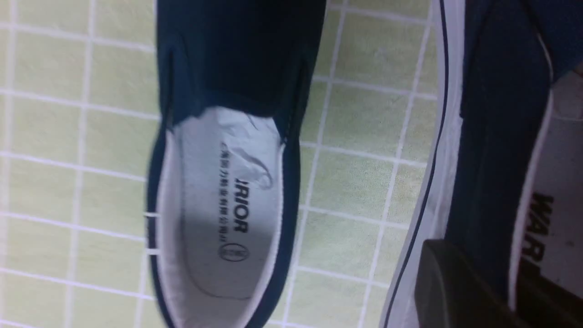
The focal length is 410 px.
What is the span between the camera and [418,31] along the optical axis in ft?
0.760

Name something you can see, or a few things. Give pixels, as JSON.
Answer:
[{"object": "held shoe", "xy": [492, 137]}]

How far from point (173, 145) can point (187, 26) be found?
53mm

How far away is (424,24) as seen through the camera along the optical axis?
0.231 metres

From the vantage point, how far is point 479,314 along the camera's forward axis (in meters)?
0.084

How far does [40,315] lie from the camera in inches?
11.09

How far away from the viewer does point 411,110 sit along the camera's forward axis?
23.9 centimetres

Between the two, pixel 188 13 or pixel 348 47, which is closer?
pixel 188 13

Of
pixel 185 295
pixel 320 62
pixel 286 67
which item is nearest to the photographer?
pixel 286 67

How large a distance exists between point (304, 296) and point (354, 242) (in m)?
0.048

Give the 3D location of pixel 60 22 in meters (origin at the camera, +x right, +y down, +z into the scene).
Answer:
(-0.138, -0.087, 0.245)

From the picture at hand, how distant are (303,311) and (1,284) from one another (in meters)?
0.206

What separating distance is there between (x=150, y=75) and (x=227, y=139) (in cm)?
7.0

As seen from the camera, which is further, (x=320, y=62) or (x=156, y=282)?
(x=320, y=62)

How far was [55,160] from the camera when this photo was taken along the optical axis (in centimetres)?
26.1

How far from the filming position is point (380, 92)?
239mm

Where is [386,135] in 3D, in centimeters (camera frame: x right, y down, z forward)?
(5.5, -2.0, 24.2)

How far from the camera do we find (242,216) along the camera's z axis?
22.9cm
